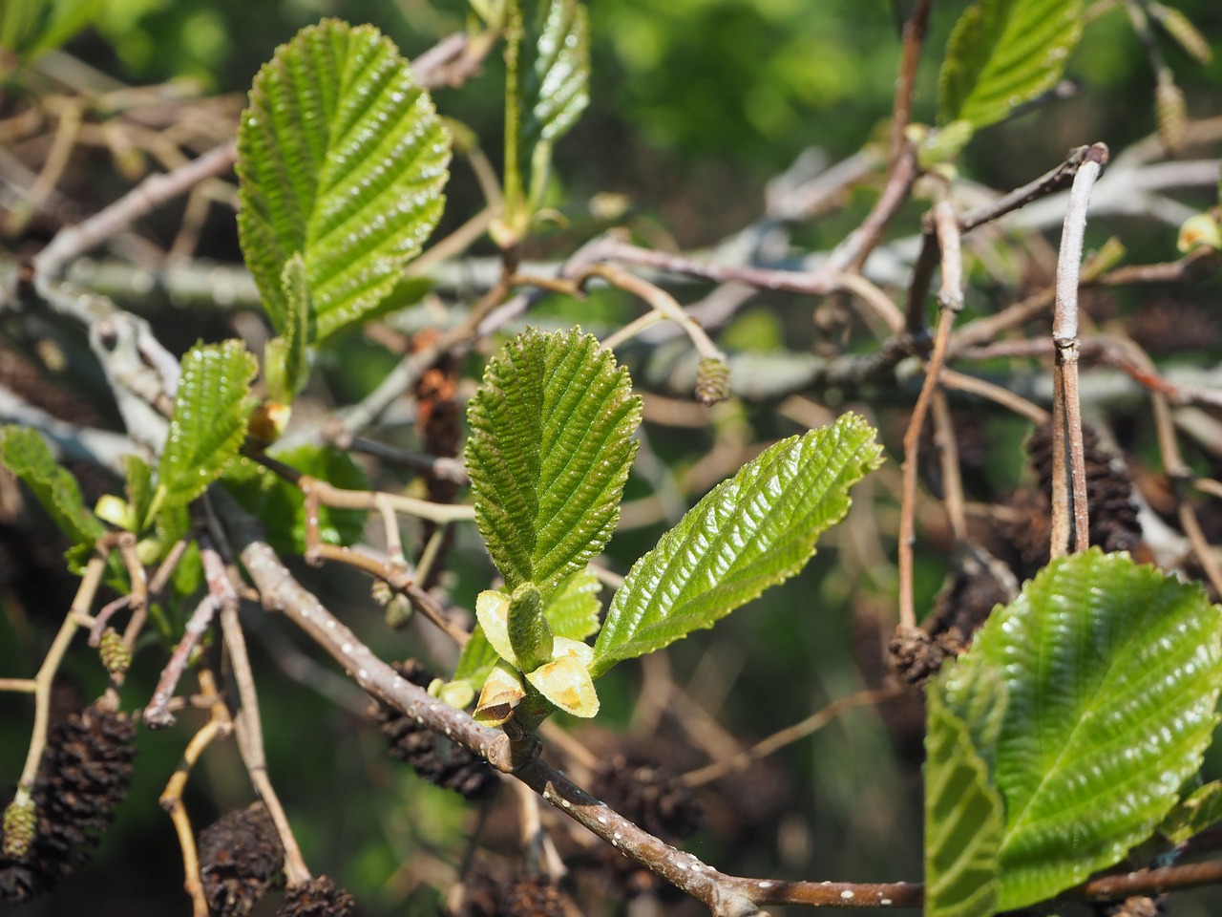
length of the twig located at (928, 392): 2 inches
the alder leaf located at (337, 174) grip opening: 1 inch
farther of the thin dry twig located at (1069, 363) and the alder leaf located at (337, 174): the alder leaf
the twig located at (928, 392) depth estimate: 6 inches
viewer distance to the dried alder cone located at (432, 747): 6 inches
